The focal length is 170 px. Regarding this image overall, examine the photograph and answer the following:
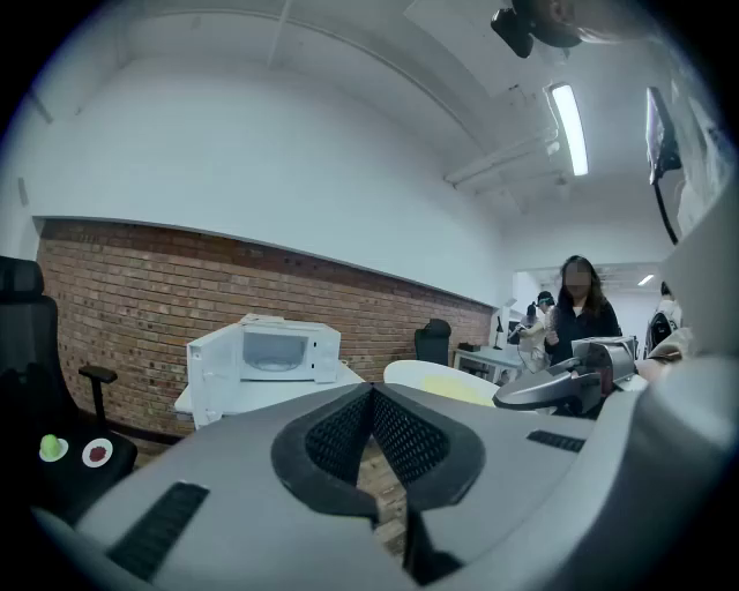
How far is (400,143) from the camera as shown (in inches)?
53.37

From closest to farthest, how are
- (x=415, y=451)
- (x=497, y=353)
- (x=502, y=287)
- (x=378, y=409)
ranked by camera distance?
(x=415, y=451) < (x=378, y=409) < (x=497, y=353) < (x=502, y=287)

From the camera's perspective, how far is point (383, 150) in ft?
4.13

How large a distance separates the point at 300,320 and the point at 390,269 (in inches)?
29.44

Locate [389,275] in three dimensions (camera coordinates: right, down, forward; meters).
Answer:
(0.160, -0.165, 1.351)

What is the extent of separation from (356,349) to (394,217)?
1089mm

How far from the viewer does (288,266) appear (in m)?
1.06

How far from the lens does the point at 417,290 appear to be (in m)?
1.65

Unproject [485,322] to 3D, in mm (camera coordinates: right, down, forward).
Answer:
(1881, 427, 2505)

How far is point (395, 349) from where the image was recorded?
152.5 centimetres

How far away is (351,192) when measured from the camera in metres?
1.12

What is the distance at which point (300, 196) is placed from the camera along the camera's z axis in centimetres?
95.2

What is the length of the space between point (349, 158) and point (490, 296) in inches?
97.78

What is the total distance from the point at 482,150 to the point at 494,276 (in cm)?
177.6

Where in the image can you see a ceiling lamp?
[568, 128]

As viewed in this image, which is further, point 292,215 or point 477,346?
point 477,346

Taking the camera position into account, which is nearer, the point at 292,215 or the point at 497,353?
the point at 292,215

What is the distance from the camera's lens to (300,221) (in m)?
0.96
